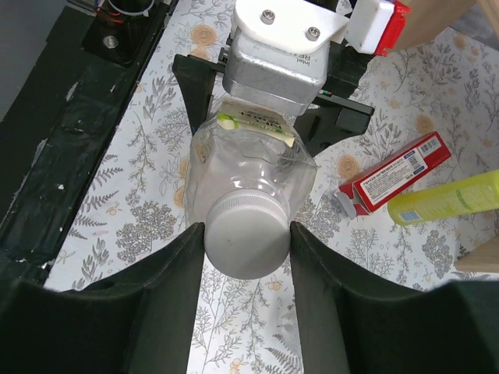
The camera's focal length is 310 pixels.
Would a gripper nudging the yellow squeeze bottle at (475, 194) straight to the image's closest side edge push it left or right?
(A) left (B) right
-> (B) right
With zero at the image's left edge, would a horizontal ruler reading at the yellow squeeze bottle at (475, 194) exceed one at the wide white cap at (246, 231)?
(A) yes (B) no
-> (A) yes
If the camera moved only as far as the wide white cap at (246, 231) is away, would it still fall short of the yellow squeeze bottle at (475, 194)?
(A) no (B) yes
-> (B) yes
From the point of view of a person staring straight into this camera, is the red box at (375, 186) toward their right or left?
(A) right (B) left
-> (B) left
